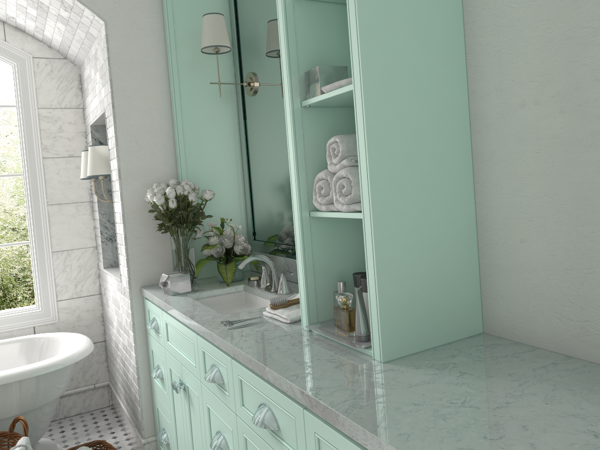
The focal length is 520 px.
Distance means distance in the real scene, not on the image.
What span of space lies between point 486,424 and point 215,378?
1175 millimetres

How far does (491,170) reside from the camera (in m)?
1.70

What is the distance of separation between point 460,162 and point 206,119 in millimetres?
1993

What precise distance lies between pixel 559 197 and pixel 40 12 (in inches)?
133

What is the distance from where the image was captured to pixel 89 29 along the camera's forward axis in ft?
10.8

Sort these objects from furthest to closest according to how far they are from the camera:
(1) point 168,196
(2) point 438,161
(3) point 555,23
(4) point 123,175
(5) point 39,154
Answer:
(5) point 39,154 > (4) point 123,175 > (1) point 168,196 > (2) point 438,161 > (3) point 555,23

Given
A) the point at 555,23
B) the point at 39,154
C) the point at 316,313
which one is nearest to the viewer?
the point at 555,23

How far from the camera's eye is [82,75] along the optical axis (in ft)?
13.2

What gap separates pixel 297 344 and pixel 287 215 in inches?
48.0

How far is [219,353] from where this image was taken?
2023 millimetres

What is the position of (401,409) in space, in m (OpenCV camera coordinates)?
(0.25, 0.50, 1.26)

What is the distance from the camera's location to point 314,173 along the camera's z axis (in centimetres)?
198

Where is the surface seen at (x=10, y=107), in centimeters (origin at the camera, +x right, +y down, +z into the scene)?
(-219, -72, 392)

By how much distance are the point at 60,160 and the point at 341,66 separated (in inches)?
118

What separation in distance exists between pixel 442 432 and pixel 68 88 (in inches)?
154

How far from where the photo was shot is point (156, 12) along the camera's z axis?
10.6ft

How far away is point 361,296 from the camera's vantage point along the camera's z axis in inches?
68.6

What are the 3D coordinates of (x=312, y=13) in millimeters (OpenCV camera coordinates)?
(48, -722, 1979)

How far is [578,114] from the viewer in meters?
1.43

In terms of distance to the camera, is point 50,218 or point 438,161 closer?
point 438,161

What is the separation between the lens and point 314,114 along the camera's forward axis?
1.98 meters

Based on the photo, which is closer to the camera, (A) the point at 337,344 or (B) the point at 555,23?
(B) the point at 555,23
